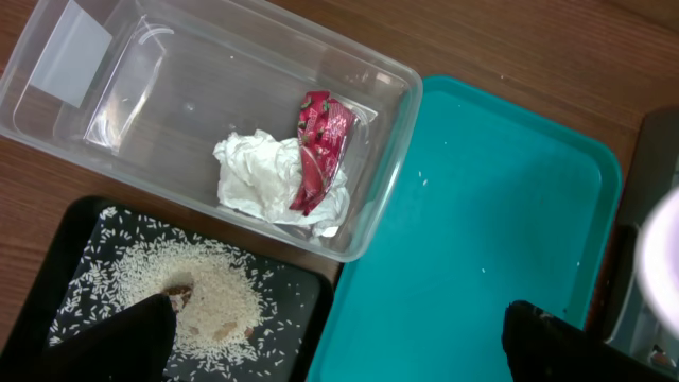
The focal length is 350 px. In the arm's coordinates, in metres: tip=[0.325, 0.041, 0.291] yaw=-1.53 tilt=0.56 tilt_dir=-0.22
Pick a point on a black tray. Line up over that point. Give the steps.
Black tray: pixel (81, 226)
Where the gripper would land: (299, 248)
Offset right in the picture ~ -0.221 m
Offset up in the picture ~ 0.018 m
Picture right, in the arm's axes = (cos(yaw), sin(yaw)) = (cos(-1.53), sin(-1.53)) = (0.041, -0.999)
Picture up, in the arm's axes = (-sin(yaw), cos(yaw)) = (0.999, 0.041)
Move = offset right * picture right + offset up * picture up = -0.221 * (0.041, -0.999) + 0.018 * (0.999, 0.041) = (0.009, 0.222) m
Target = tip + move = (0.325, 0.041) + (0.009, 0.222) = (0.334, 0.263) m
Length of the move = sqrt(0.009**2 + 0.222**2) = 0.222 m
Lined up before the move (within 0.02 m)? 0.222 >= 0.02, so no
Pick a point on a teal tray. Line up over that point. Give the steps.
Teal tray: pixel (491, 237)
Where the gripper would land: (299, 248)
Offset right in the picture ~ 0.235 m
Offset up in the picture ~ 0.007 m
Picture right, in the arm's axes = (cos(yaw), sin(yaw)) = (cos(-1.53), sin(-1.53)) = (0.041, -0.999)
Picture up, in the arm's axes = (-sin(yaw), cos(yaw)) = (0.999, 0.041)
Move = offset right * picture right + offset up * picture up = 0.235 * (0.041, -0.999) + 0.007 * (0.999, 0.041) = (0.017, -0.234) m
Target = tip + move = (0.325, 0.041) + (0.017, -0.234) = (0.342, -0.193) m
Length of the move = sqrt(0.017**2 + (-0.234)**2) = 0.235 m
Lined up before the move (within 0.02 m)? 0.235 >= 0.02, so no
